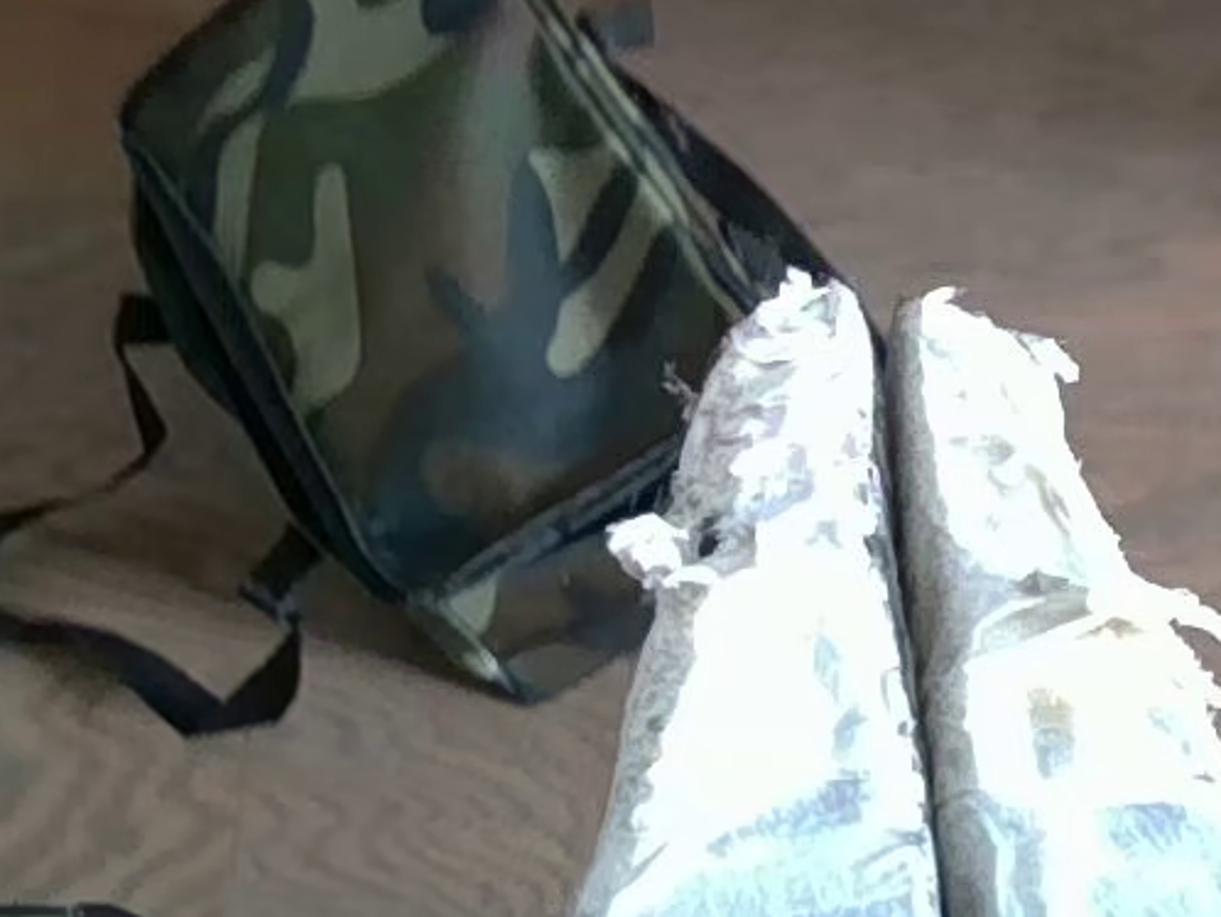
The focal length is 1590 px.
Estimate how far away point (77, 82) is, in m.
0.91
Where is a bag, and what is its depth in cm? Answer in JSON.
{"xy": [454, 246], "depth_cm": 64.1}
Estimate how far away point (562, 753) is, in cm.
72.7
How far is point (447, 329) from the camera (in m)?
0.63
